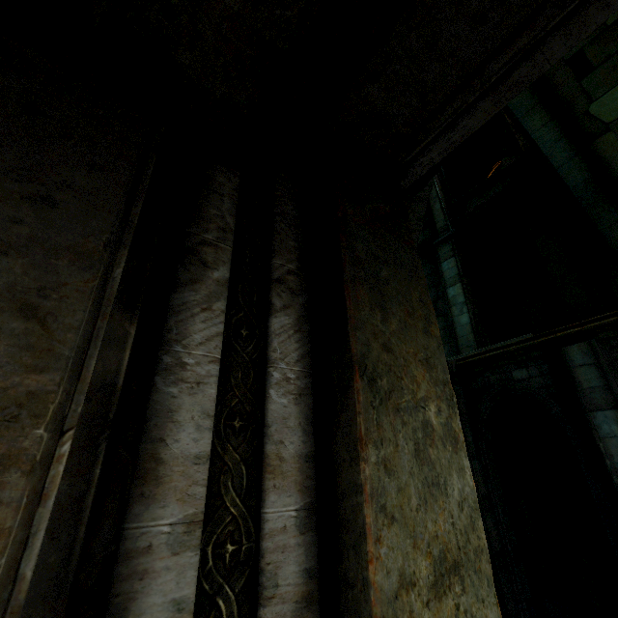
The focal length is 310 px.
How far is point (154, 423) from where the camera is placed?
894 millimetres

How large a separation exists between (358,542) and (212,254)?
1103mm

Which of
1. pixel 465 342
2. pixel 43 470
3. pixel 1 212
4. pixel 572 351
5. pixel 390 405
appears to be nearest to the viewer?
pixel 43 470

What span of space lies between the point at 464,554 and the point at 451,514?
0.13 metres

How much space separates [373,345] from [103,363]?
906 millimetres

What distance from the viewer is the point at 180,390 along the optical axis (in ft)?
3.18

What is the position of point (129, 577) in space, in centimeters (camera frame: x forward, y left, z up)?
(74, 43, -64)

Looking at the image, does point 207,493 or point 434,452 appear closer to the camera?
point 207,493

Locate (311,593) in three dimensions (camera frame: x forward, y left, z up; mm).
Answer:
(954, -7, -878)

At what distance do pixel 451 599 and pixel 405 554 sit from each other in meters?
0.23

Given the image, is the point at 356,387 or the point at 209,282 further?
the point at 209,282

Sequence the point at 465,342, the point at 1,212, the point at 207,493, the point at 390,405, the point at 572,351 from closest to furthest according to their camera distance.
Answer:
the point at 1,212
the point at 207,493
the point at 390,405
the point at 572,351
the point at 465,342

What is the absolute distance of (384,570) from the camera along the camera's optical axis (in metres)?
0.88

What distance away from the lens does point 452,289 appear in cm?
1083

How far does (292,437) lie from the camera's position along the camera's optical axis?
3.67ft

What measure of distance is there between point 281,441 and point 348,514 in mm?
307

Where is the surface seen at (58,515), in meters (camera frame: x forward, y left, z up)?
(0.72, 0.58, -0.48)

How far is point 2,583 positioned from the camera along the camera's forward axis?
1.88ft

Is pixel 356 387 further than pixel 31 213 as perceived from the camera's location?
Yes

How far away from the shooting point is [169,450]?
0.89 metres

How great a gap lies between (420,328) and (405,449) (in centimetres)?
57

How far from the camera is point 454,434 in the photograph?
4.24 ft

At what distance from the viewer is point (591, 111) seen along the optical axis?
7.30m
